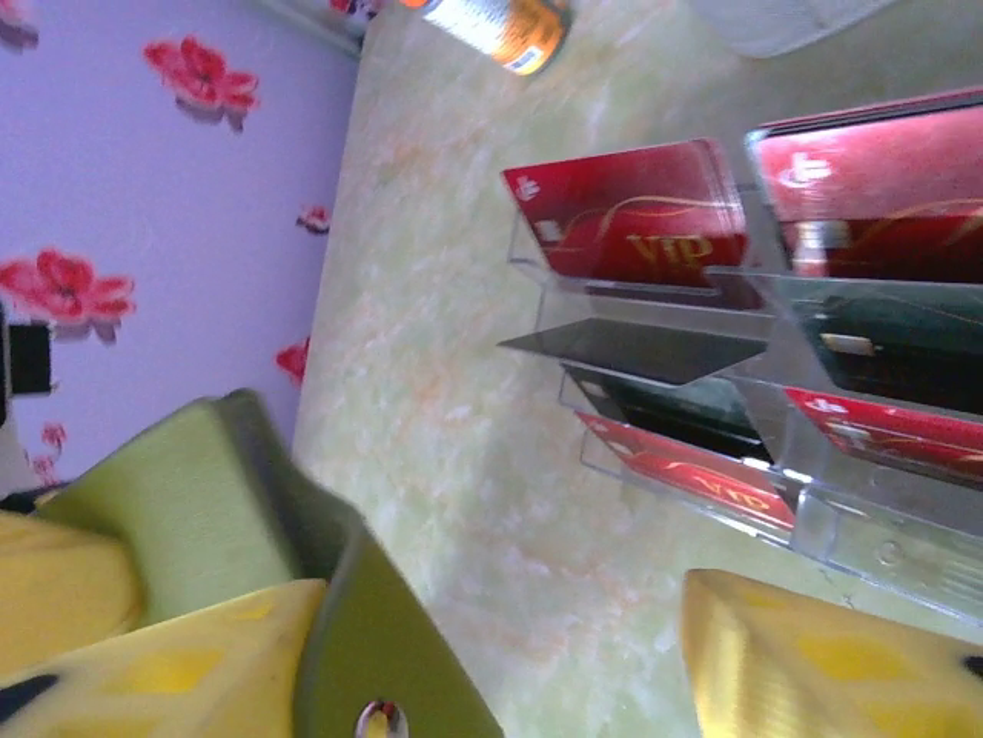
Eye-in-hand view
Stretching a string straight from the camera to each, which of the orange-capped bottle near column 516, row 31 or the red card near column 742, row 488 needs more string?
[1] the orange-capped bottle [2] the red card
[1]

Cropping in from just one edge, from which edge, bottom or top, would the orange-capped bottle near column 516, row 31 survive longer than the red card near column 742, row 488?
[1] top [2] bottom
[2]

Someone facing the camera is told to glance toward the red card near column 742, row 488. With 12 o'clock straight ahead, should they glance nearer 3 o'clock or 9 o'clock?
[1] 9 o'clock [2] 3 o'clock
[1]

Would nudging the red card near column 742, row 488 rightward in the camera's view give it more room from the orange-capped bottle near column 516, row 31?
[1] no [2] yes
[2]

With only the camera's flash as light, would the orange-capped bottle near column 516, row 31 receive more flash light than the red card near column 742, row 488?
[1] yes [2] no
[2]

